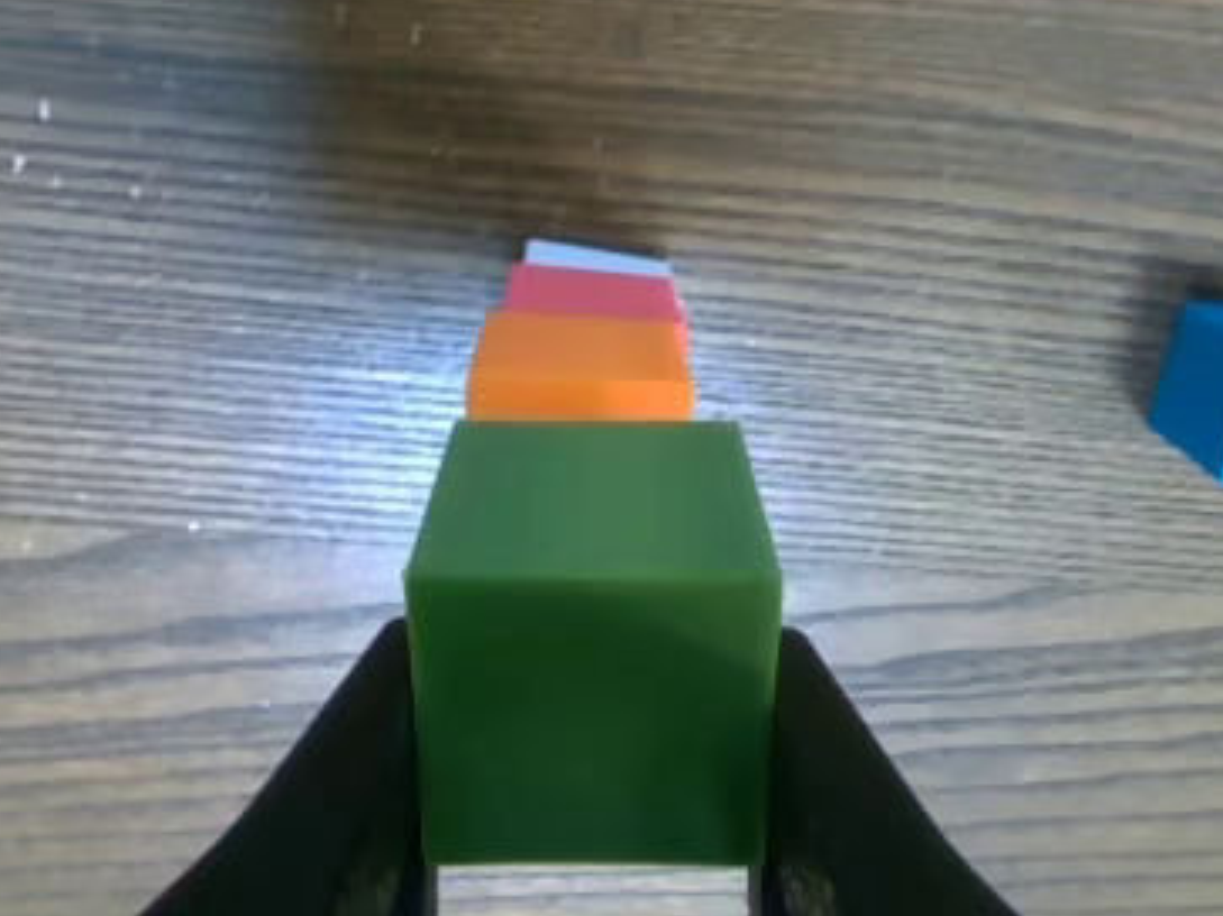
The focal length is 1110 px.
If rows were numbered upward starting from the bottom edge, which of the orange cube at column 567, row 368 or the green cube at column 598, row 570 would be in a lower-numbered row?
the green cube
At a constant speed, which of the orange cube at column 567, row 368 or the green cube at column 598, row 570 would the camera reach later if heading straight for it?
the orange cube
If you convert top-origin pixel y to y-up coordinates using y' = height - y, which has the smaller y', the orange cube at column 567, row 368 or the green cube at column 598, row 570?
the green cube
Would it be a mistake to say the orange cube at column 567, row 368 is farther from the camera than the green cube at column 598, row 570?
no
